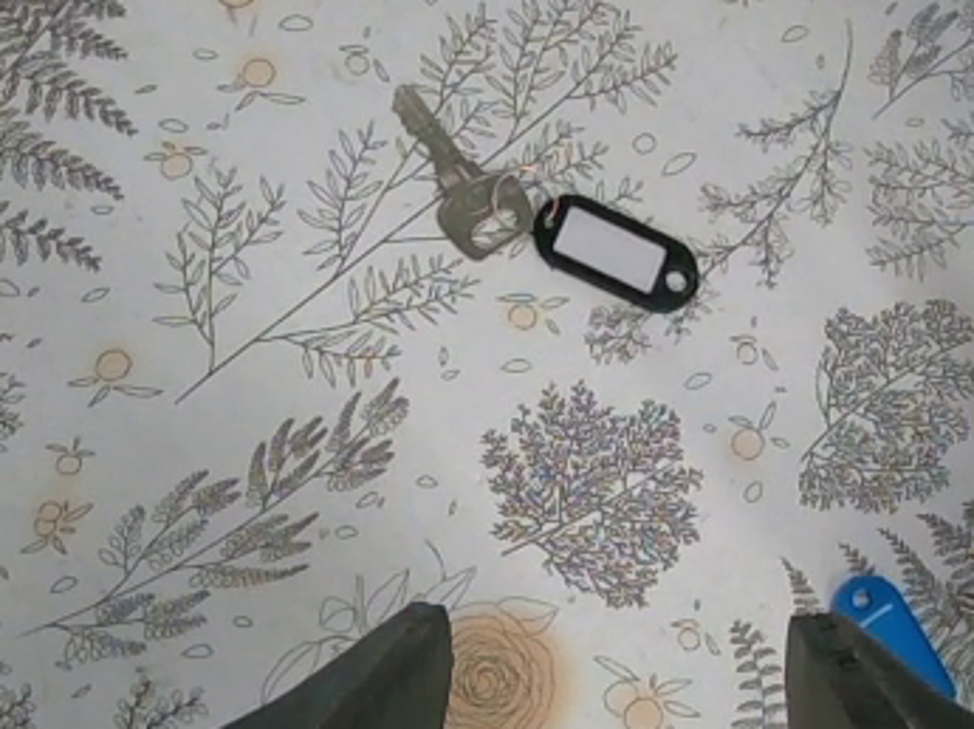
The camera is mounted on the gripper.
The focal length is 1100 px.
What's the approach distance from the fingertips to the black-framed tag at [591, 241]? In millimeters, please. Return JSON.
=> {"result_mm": 169}
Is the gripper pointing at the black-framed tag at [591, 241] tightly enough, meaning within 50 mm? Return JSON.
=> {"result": false}
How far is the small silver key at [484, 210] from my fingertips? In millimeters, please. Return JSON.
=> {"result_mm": 186}
